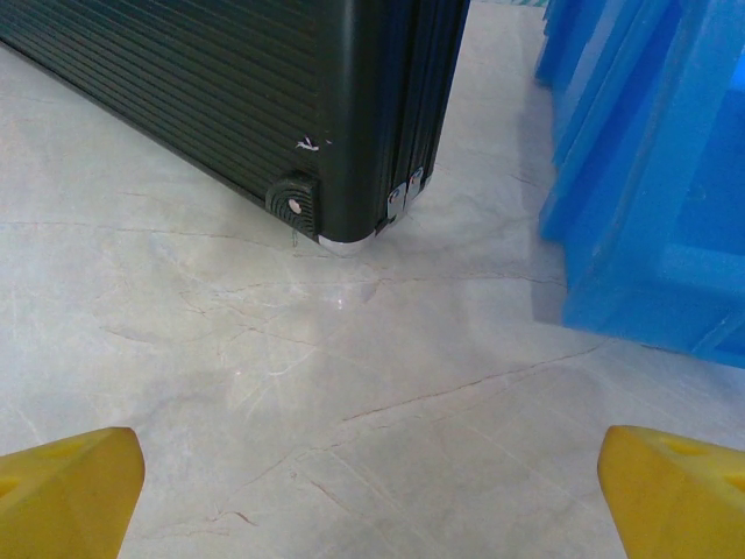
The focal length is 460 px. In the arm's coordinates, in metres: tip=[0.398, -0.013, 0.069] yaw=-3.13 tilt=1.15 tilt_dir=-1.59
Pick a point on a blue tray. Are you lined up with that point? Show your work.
Blue tray: at (652, 175)
Going straight down, the gripper lands at: (355, 515)
Gap right in the image ≈ 0.069 m
Gap up in the image ≈ 0.059 m
Image right, in the arm's axes = (cos(yaw), sin(yaw)) = (cos(-3.13), sin(-3.13)) = (-1.000, -0.012)
Image up, in the arm's axes = (-sin(yaw), cos(yaw)) = (0.012, -1.000)
Move = gap right · image right + gap up · image up = 0.069 · (-1.000, -0.012) + 0.059 · (0.012, -1.000) = (-0.068, -0.060) m
New position = tip + move = (0.398, -0.013) + (-0.068, -0.060) = (0.330, -0.073) m
Length of the move = √((-0.068)² + (-0.060)²) = 0.091 m
Lined up (within 0.02 m)? 0.091 ≥ 0.02, so no
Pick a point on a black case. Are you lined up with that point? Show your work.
Black case: at (233, 93)
Going straight down, the gripper lands at: (355, 515)
Gap right in the image ≈ -0.045 m
Gap up in the image ≈ 0.108 m
Image right, in the arm's axes = (cos(yaw), sin(yaw)) = (cos(-3.13), sin(-3.13)) = (-1.000, -0.012)
Image up, in the arm's axes = (-sin(yaw), cos(yaw)) = (0.012, -1.000)
Move = gap right · image right + gap up · image up = -0.045 · (-1.000, -0.012) + 0.108 · (0.012, -1.000) = (0.046, -0.107) m
New position = tip + move = (0.398, -0.013) + (0.046, -0.107) = (0.444, -0.120) m
Length of the move = √(0.046² + (-0.107)²) = 0.116 m
Lined up (within 0.02 m)? 0.116 ≥ 0.02, so no
